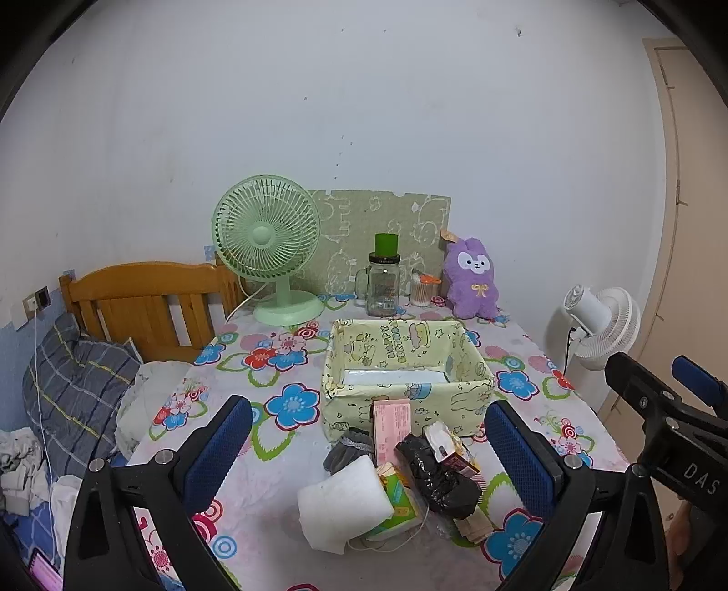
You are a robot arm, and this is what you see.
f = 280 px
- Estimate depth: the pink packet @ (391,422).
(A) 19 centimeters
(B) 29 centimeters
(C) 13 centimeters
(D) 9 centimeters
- (B) 29 centimeters
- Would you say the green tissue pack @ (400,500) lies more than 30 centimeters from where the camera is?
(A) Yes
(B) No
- (B) No
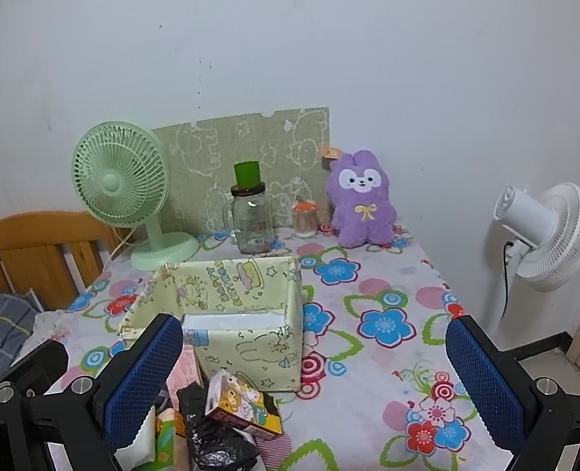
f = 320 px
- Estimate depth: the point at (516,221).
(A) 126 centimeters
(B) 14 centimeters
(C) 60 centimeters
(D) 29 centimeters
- (C) 60 centimeters
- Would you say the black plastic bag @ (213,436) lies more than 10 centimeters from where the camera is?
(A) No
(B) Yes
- (B) Yes
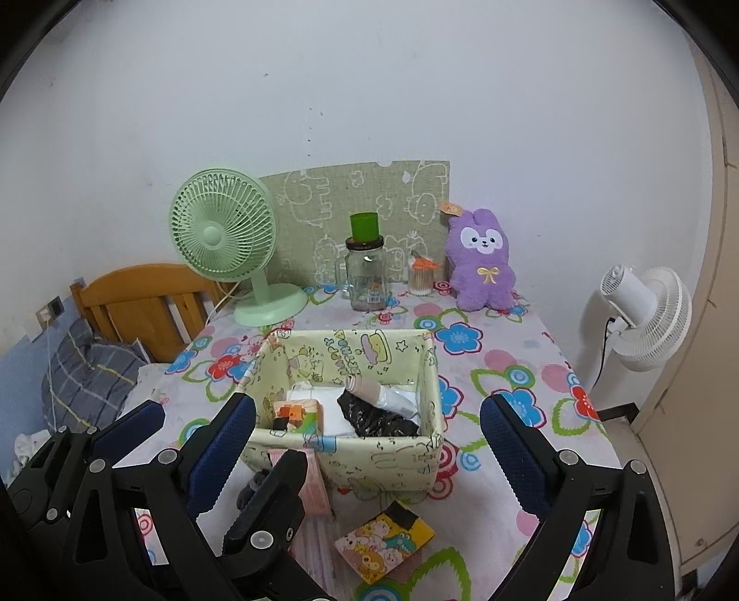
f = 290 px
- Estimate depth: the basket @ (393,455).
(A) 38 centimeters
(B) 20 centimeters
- (B) 20 centimeters
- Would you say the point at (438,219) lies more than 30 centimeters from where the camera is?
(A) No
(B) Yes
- (B) Yes
